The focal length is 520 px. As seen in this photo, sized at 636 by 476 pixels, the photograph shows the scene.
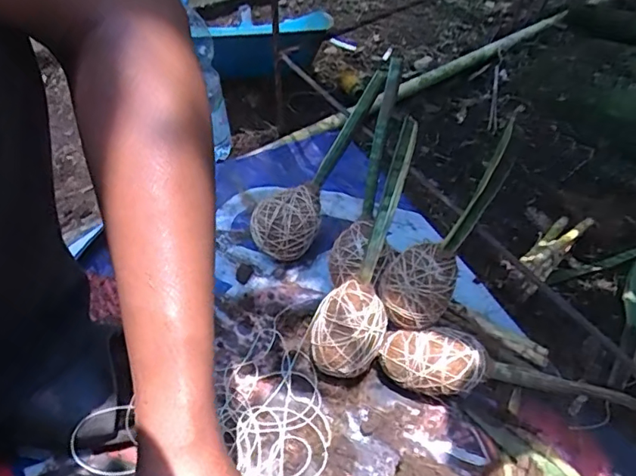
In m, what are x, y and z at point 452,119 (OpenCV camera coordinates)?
(0.212, -0.187, 0.825)

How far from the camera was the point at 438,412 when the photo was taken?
1.710 feet

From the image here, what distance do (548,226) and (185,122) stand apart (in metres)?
0.565

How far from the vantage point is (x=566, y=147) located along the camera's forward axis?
2.565 feet

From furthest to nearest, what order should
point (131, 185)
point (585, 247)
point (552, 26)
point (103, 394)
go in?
point (552, 26) > point (585, 247) > point (103, 394) > point (131, 185)

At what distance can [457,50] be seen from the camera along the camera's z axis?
3.007 ft

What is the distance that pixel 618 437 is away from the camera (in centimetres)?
50.8

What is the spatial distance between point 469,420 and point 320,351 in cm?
16.3

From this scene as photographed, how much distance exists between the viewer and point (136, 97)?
0.239m

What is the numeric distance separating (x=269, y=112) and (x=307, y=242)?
26.4 centimetres

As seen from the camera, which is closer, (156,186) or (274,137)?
(156,186)

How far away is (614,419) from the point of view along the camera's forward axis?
51.8 centimetres

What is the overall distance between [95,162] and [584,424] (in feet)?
1.643

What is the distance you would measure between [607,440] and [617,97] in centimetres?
52.4

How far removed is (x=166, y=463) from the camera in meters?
0.227

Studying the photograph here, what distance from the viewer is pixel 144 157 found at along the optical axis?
24.0 centimetres

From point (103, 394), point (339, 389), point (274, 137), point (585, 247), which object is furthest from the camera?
point (274, 137)

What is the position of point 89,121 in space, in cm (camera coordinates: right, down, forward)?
(-11.4, -5.8, 25.5)

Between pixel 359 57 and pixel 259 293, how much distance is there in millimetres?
506

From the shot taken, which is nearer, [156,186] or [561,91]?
[156,186]

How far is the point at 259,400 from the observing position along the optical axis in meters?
0.521

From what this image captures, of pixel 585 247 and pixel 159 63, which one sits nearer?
pixel 159 63

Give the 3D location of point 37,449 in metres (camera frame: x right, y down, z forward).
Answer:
(-0.260, 0.196, 0.471)
